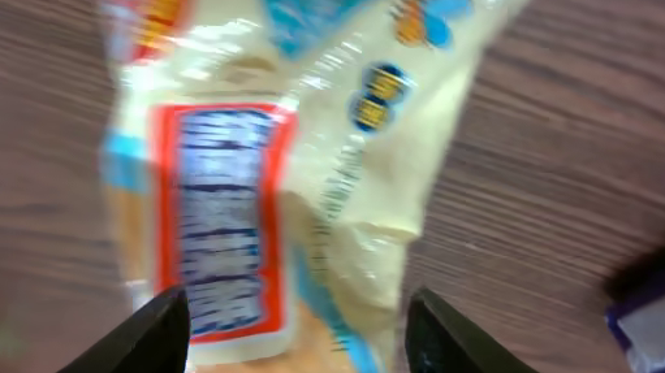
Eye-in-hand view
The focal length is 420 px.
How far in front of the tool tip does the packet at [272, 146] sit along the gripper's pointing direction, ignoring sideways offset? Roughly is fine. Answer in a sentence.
In the pointing direction, the distance still to close between the jaws and the packet at [272, 146] is 2 in.
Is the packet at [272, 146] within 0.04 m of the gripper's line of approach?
yes
